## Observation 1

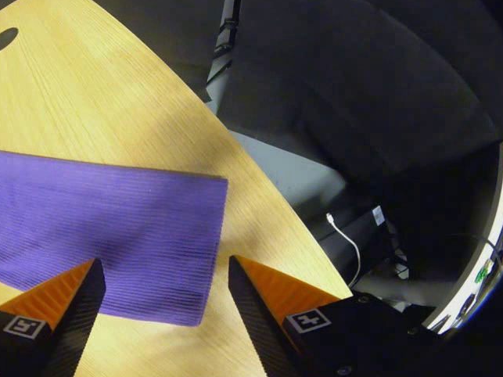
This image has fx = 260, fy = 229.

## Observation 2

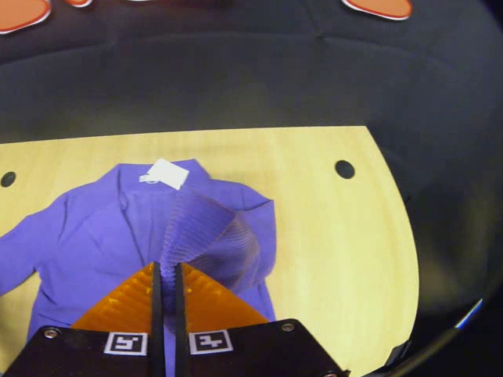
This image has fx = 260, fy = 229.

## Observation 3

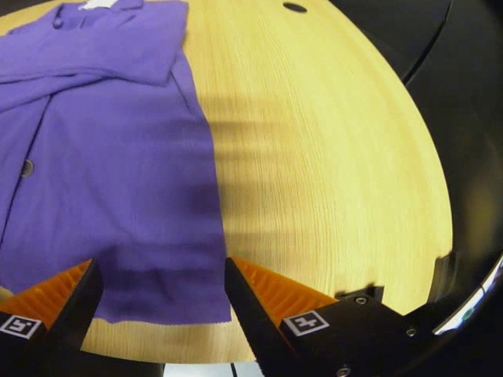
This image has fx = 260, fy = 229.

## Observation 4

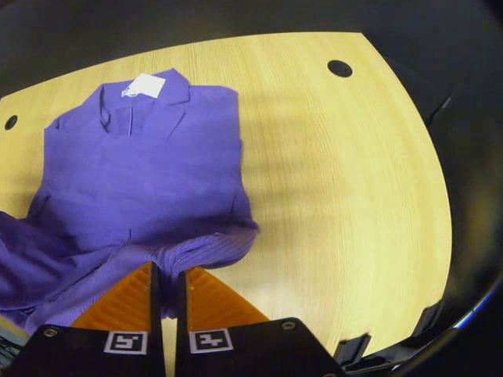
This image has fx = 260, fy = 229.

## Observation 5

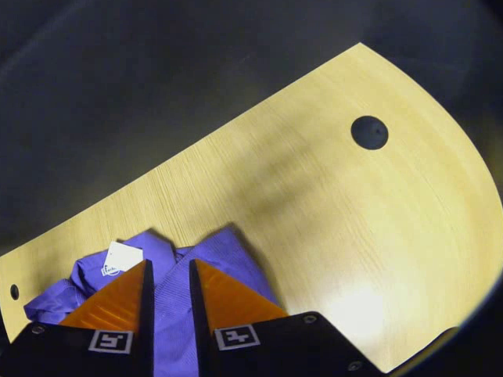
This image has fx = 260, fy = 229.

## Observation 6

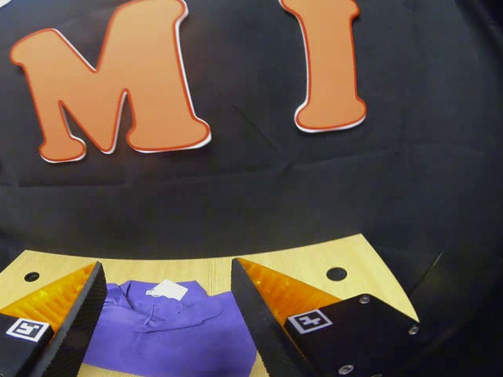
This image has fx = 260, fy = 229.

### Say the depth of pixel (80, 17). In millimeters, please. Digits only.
241

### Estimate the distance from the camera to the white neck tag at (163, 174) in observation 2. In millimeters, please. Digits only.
475

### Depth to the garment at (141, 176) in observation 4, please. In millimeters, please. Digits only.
356

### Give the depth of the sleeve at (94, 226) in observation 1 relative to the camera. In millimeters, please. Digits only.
153

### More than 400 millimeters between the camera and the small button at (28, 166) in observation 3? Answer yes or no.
No.

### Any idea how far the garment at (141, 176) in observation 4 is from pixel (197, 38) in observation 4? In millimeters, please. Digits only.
372

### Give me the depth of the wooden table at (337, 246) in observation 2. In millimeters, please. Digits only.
466

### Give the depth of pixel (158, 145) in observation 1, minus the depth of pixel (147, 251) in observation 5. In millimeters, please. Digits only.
-144

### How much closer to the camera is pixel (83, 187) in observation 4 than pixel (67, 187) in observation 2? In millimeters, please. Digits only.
88

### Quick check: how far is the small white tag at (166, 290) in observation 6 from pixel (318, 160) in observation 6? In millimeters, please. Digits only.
454

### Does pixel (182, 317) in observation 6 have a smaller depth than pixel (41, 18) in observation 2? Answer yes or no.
No.

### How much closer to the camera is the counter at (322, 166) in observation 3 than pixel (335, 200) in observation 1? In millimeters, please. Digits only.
734

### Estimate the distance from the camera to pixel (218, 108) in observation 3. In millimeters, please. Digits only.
255

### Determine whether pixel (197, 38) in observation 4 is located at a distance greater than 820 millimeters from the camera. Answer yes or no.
No.

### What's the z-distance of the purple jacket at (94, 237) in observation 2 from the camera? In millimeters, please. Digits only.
369

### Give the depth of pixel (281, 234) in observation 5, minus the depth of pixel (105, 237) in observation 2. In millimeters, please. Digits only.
-64

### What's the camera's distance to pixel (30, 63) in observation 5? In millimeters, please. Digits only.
89

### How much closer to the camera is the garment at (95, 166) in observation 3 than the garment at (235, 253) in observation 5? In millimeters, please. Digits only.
112

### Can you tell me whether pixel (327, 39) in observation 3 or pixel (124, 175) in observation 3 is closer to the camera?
pixel (124, 175) in observation 3

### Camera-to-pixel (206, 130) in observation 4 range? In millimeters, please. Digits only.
394

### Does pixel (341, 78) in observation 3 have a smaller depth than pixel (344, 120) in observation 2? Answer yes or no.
Yes.

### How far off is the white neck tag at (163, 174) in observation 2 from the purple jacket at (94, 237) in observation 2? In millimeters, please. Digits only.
197

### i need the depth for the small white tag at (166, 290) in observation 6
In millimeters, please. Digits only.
515

